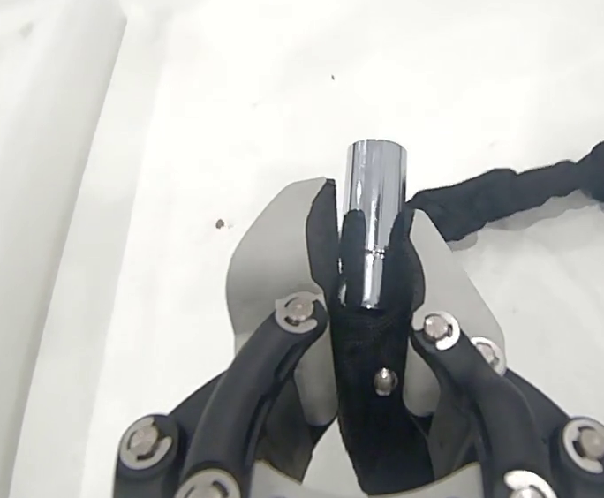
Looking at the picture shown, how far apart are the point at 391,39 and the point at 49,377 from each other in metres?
0.25

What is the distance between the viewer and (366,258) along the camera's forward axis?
11.4cm

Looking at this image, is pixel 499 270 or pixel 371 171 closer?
pixel 371 171

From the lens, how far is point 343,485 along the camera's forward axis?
0.501ft

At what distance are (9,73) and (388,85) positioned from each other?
0.21 meters

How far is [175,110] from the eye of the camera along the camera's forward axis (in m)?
0.26

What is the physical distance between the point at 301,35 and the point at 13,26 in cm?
17.8

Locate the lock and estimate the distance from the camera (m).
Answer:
(376, 173), 0.125 m

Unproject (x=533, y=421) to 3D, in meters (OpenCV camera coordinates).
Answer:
(0.040, 0.030, 0.069)

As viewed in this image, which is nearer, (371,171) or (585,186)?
(371,171)

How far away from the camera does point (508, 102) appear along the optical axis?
0.21 metres

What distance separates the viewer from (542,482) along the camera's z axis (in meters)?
0.06

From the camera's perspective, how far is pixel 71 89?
25.5 cm

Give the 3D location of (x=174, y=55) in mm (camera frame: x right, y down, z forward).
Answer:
(-83, -125, 279)

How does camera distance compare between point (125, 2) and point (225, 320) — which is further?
point (125, 2)

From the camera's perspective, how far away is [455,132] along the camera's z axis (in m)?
0.21

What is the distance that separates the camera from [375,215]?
0.393ft
